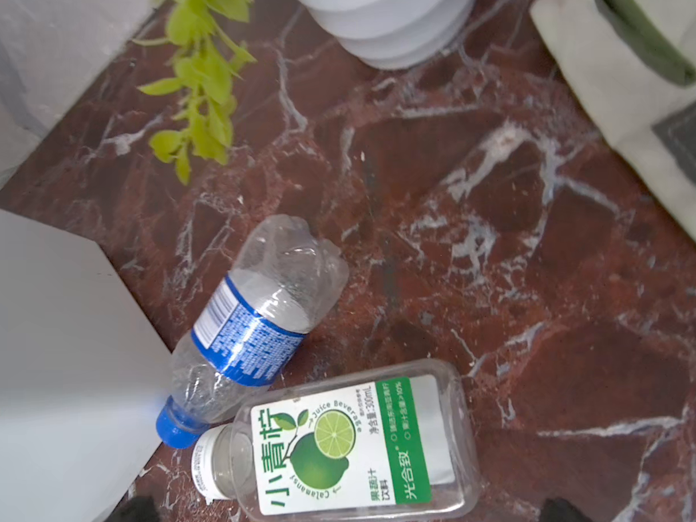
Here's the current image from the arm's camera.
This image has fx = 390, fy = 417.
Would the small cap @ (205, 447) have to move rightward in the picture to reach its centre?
yes
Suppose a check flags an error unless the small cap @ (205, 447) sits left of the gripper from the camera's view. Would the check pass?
yes
